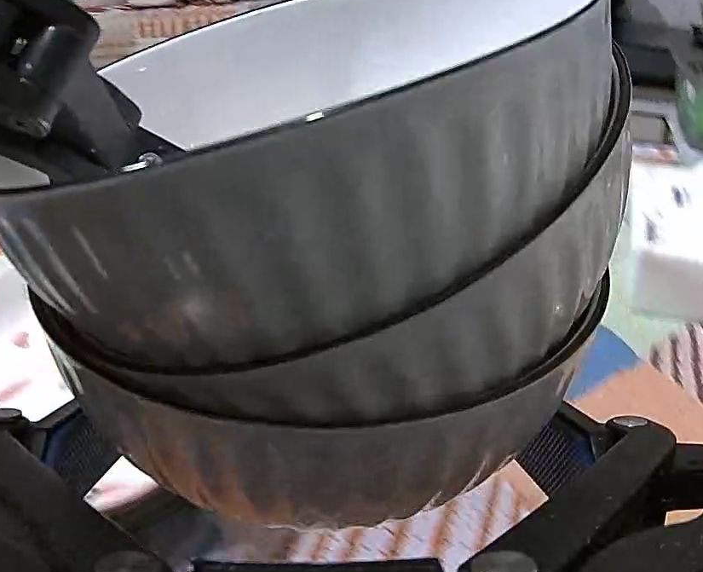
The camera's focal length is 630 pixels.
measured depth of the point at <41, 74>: 9 cm
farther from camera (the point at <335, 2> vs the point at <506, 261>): The point at <335, 2>
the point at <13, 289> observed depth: 35 cm
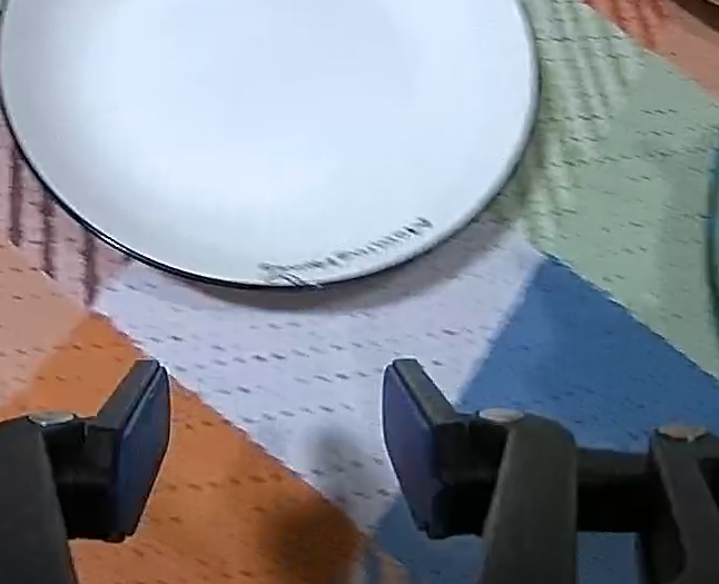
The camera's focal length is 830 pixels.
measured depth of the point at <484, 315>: 30 cm
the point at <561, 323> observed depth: 31 cm
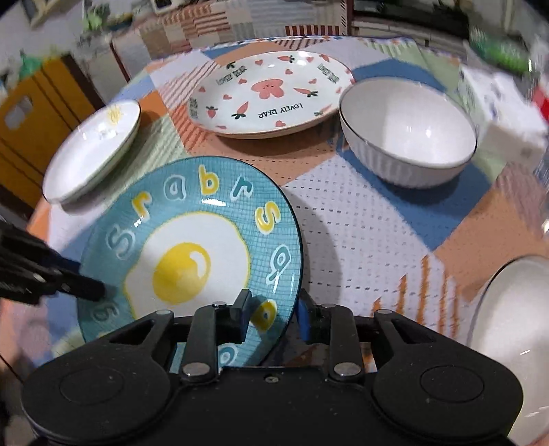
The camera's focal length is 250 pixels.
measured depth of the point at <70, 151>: 33 cm
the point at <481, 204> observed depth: 17 cm
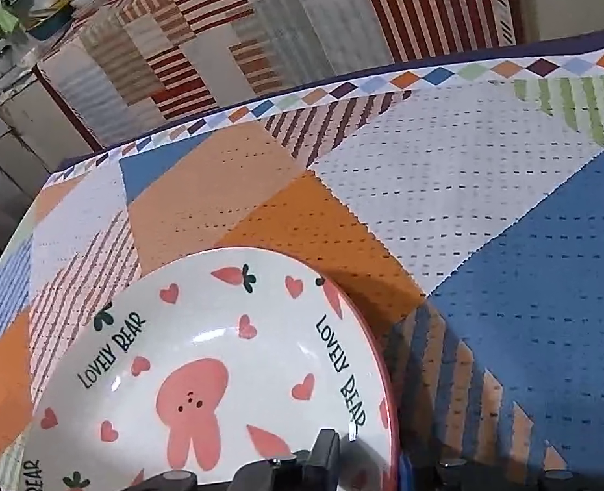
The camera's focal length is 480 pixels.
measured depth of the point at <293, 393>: 18 cm
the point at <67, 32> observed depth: 140 cm
